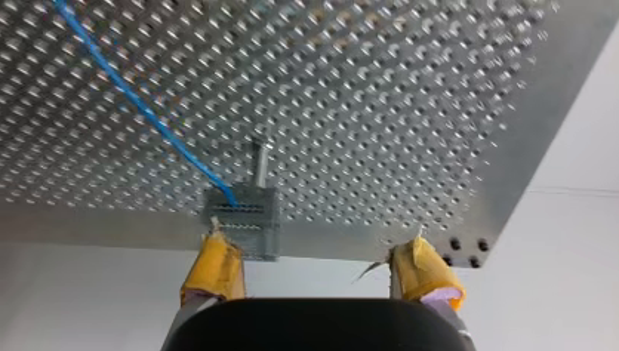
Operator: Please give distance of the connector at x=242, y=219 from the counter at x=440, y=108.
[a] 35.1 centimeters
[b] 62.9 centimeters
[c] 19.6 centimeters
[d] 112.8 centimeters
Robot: [c] 19.6 centimeters
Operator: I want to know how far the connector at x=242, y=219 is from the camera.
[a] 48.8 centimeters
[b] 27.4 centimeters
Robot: [b] 27.4 centimeters
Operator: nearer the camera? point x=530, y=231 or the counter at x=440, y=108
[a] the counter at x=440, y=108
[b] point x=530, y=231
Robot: [a] the counter at x=440, y=108
